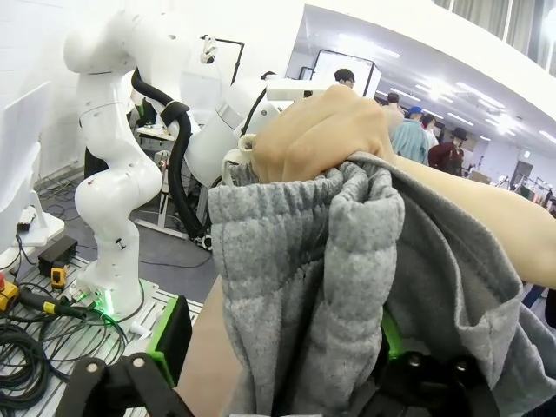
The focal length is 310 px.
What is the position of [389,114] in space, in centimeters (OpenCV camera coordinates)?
(145.0, -132.6, 379.3)

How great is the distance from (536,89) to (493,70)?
0.805m

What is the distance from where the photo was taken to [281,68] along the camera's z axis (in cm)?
364.9

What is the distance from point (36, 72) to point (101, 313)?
2.485 metres

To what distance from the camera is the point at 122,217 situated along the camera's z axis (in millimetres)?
630

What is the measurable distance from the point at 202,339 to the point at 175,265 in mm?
1816

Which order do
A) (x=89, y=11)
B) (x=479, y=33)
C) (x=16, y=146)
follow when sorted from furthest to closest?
1. (x=479, y=33)
2. (x=89, y=11)
3. (x=16, y=146)

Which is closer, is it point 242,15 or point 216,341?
point 216,341

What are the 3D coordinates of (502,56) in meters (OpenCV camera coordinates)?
(2.947, -2.103, 2.994)

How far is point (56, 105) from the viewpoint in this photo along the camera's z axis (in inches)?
94.01

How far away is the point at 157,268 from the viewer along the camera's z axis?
2198mm

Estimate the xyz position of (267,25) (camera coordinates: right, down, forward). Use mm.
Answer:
(-137, -2338, 3387)

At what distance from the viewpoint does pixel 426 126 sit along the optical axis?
377.4 cm

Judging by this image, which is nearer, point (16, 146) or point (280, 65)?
point (16, 146)

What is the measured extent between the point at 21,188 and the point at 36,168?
24.1 centimetres

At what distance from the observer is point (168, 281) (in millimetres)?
2106

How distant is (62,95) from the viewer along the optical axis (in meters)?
2.417

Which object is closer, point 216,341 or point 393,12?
point 216,341

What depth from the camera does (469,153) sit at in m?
5.750

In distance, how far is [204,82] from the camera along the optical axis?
2.470 m

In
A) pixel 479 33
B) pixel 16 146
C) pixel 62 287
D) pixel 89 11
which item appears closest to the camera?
pixel 16 146

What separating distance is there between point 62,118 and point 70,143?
13.61 inches

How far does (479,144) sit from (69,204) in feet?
23.227
